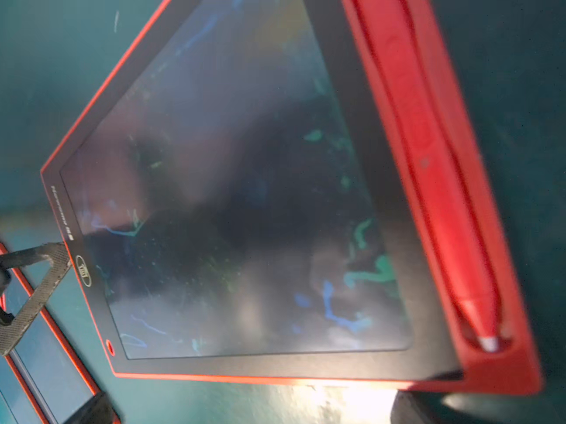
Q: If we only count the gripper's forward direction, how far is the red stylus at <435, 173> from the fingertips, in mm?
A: Estimated 13 mm.
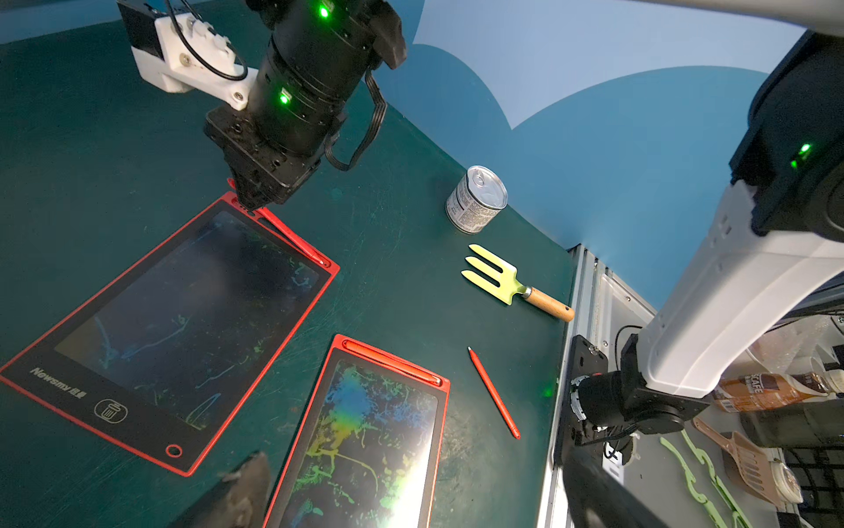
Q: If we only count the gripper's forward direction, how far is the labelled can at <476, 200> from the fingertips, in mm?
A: Estimated 354 mm.
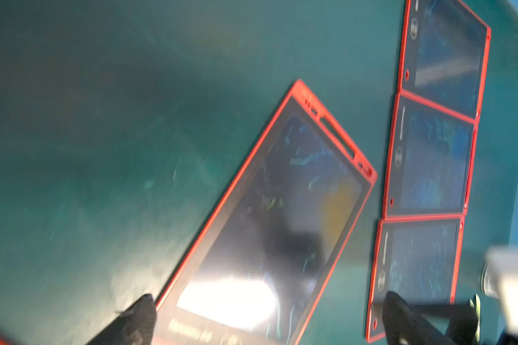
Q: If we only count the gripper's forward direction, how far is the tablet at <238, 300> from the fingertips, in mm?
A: Estimated 60 mm.
